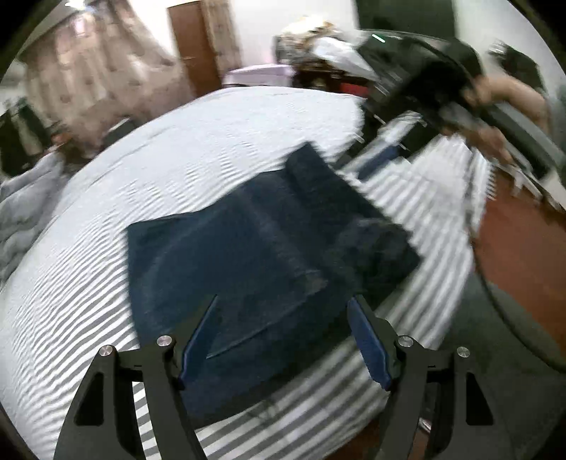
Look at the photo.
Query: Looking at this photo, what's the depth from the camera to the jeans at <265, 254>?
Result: About 0.225 m from the camera.
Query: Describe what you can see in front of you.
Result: A dark piece of clothing lies partly folded on a bed with a striped grey and white sheet. On the right, a hand holds a black gripper device over the bed. Curtains, a wooden door and some piled items are in the blurry background.
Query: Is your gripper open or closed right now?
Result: Your gripper is open.
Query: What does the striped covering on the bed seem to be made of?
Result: Woven fabric
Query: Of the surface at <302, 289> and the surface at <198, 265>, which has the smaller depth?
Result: The surface at <302, 289>, it seems.
